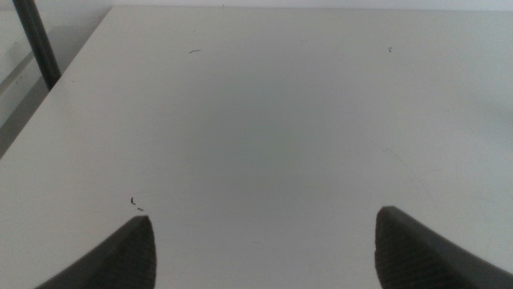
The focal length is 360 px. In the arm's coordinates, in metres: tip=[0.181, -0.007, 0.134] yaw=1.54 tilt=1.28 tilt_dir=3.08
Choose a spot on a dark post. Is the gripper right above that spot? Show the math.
Dark post: pixel (36, 43)
Going straight down, the gripper lands: below the picture
Gap right in the picture ≈ -0.233 m
Gap up in the picture ≈ 0.305 m
Picture right, in the arm's axes = (cos(yaw), sin(yaw)) = (cos(1.54), sin(1.54)) = (0.031, 1.000)
Picture up, in the arm's axes = (-sin(yaw), cos(yaw)) = (-1.000, 0.031)
Move = gap right * picture right + gap up * picture up = -0.233 * (0.031, 1.000) + 0.305 * (-1.000, 0.031) = (-0.312, -0.224) m
Goal = tip + move = (0.181, -0.007) + (-0.312, -0.224) = (-0.131, -0.231) m
Distance to move = sqrt((-0.312)^2 + (-0.224)^2) = 0.384 m
Lined up (within 0.02 m)? 0.384 >= 0.02, so no
